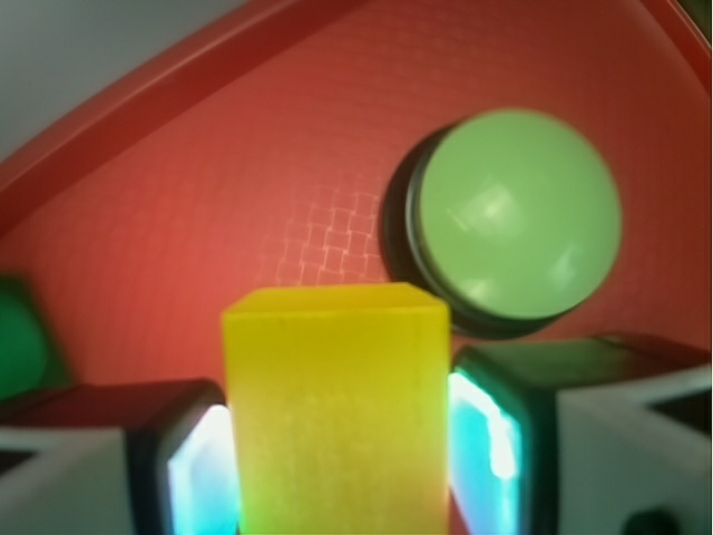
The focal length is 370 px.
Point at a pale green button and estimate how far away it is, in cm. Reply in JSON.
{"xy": [517, 222], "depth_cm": 11.3}
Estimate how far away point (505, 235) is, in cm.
11.3
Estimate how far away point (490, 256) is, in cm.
11.3
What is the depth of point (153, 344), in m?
0.143
